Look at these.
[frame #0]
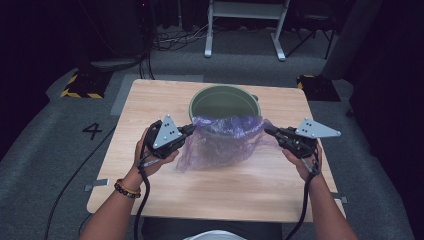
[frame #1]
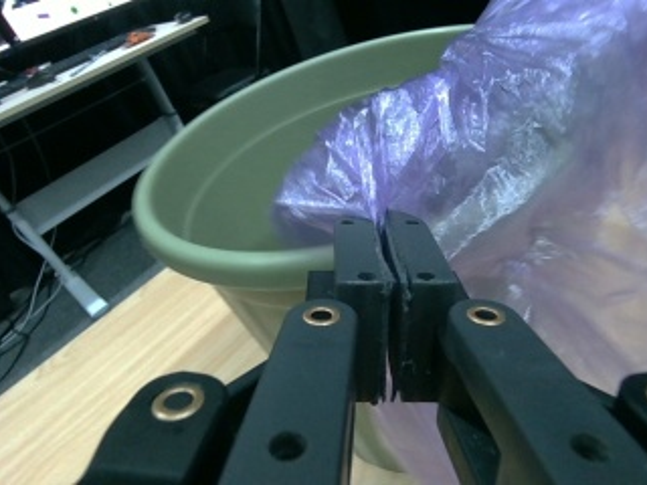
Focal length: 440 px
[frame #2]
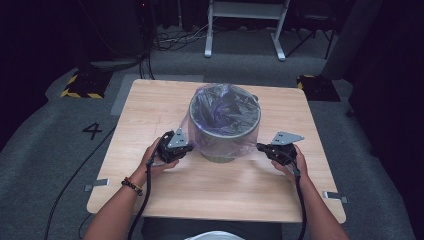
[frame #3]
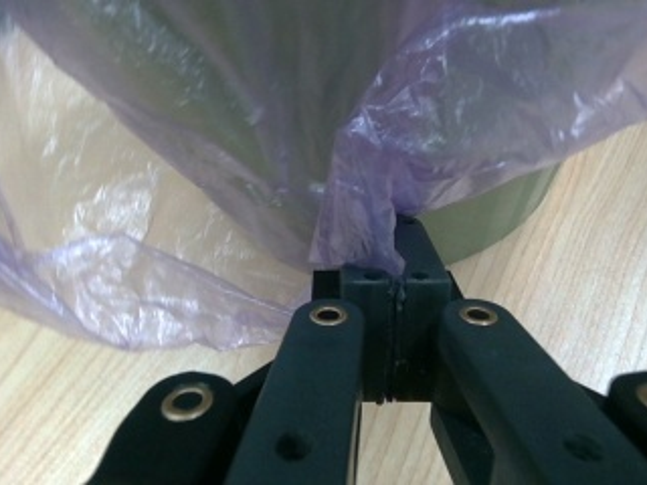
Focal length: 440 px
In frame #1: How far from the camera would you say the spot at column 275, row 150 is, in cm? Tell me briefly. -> I'd estimate 30.2 centimeters.
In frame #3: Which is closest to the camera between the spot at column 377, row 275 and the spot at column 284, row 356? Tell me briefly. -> That would be the spot at column 284, row 356.
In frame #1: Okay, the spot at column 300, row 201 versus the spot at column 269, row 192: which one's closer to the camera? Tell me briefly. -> The spot at column 300, row 201.
